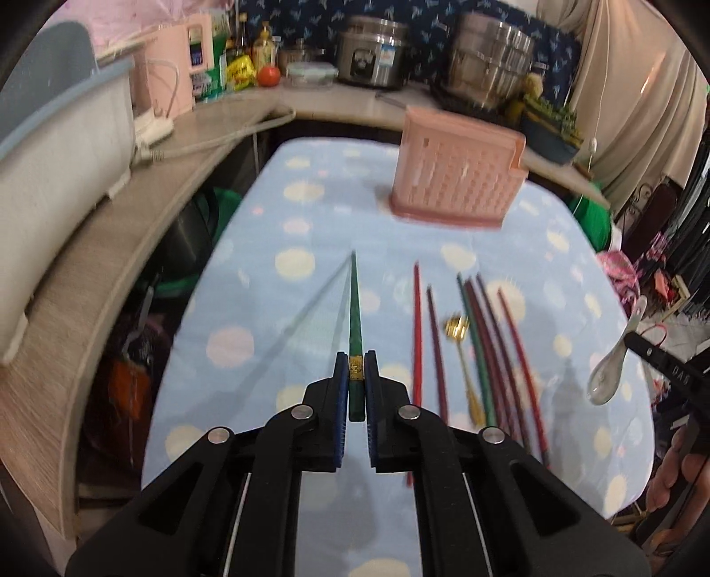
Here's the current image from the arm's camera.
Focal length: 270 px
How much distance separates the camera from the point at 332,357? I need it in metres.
~0.24 m.

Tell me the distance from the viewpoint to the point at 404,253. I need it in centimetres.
~33 cm.

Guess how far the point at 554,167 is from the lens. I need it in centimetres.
~62 cm.

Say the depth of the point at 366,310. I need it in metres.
~0.28 m.

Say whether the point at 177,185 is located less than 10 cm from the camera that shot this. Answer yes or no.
No.

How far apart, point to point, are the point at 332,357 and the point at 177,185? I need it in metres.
~0.27 m.

